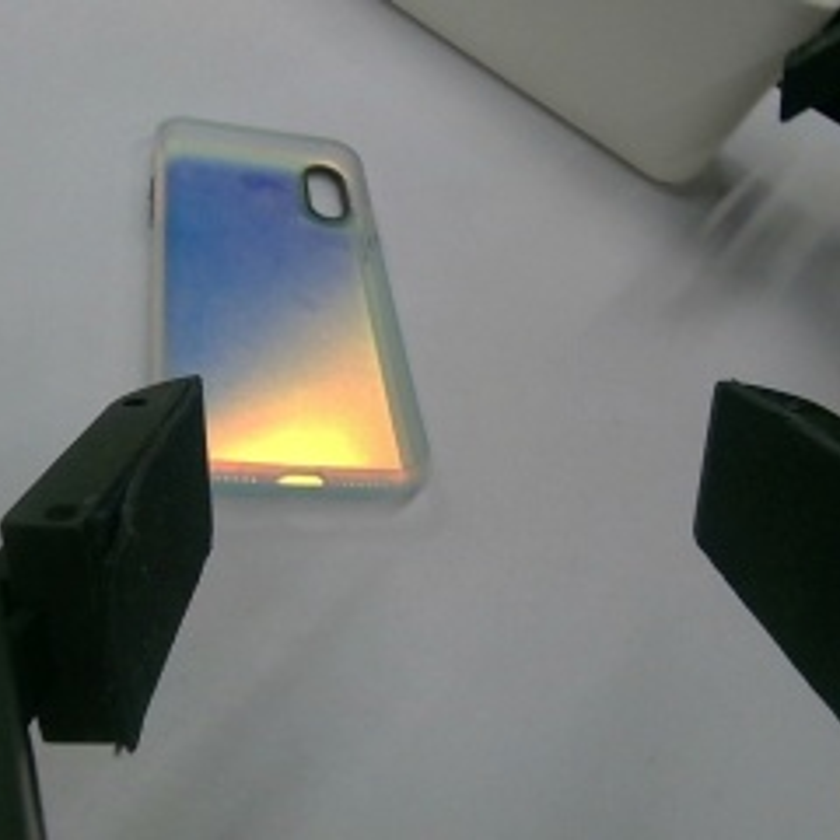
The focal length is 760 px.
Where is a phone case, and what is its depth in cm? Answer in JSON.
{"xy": [271, 306], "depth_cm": 23.7}
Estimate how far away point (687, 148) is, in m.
0.344
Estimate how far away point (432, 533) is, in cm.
20.5
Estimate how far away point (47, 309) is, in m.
0.210
